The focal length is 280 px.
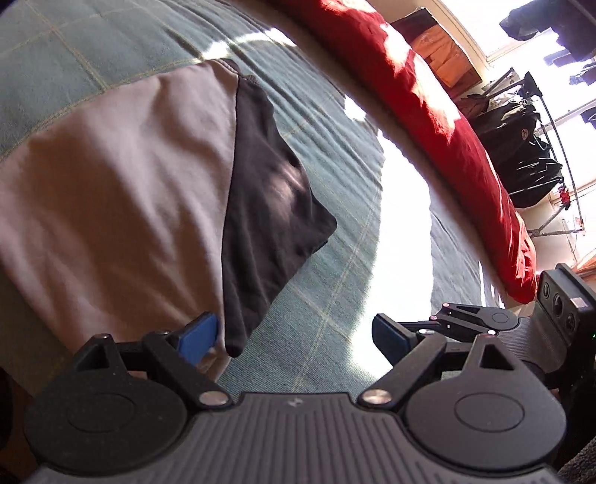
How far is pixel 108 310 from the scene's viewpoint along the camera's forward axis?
13.3 cm

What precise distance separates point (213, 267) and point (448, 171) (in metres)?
0.743

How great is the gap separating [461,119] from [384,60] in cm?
45.8

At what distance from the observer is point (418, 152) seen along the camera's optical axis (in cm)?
64.1

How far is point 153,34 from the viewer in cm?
24.0

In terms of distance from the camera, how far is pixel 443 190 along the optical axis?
0.659 meters

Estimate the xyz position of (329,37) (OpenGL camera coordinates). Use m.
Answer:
(0.086, 0.530, -0.529)

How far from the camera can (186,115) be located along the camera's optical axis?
190 mm

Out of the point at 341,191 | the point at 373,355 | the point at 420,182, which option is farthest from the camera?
the point at 420,182

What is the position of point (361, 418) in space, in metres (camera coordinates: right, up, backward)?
(0.015, -0.036, -0.052)

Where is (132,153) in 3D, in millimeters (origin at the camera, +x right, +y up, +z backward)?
(-108, 66, -154)

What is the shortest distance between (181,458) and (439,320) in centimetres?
24.5

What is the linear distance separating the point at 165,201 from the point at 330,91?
17.36 inches

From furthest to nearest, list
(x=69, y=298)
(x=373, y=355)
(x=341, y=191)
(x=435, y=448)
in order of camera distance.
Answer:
1. (x=341, y=191)
2. (x=373, y=355)
3. (x=69, y=298)
4. (x=435, y=448)

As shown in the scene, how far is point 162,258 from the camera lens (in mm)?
152

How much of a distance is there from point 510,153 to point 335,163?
4.921 ft

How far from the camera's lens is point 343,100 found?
1.591 ft

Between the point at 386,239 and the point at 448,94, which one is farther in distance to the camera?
the point at 448,94

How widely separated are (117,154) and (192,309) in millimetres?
111

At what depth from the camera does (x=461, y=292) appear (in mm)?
514

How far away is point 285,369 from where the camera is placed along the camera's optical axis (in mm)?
216

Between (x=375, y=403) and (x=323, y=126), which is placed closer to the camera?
(x=375, y=403)

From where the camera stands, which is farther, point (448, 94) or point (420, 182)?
point (448, 94)
